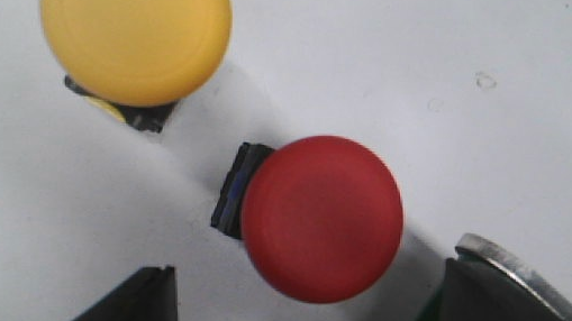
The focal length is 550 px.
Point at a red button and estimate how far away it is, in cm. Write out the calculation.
Pixel: (323, 214)
Edge pixels: (249, 256), (395, 183)
Apparent span = √((395 - 249)² + (256 - 183)²) = 163 px
Physical span ≈ 3.8 cm
Depth = focal length × physical span / apparent span = 550 × 3.8 / 163 = 12.8 cm
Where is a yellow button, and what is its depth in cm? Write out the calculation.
Pixel: (137, 10)
Edge pixels: (42, 17), (230, 17)
Apparent span = 230 - 42 = 188 px
Physical span ≈ 3.8 cm
Depth = focal length × physical span / apparent span = 550 × 3.8 / 188 = 11.1 cm
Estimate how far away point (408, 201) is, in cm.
21.0
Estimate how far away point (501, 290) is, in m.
0.102
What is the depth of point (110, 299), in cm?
9.8
